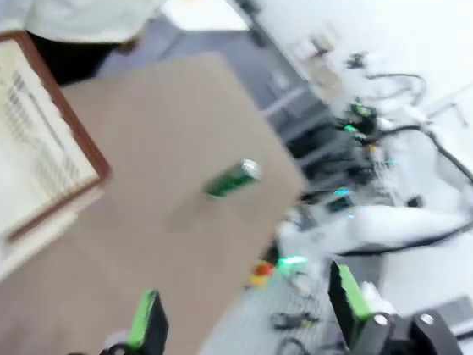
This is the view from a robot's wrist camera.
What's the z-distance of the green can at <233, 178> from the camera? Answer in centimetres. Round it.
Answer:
67 centimetres
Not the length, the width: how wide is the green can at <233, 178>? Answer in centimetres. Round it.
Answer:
5 centimetres
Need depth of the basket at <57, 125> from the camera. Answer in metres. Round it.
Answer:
0.32 metres
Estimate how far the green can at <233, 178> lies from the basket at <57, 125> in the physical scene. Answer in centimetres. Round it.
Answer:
41 centimetres
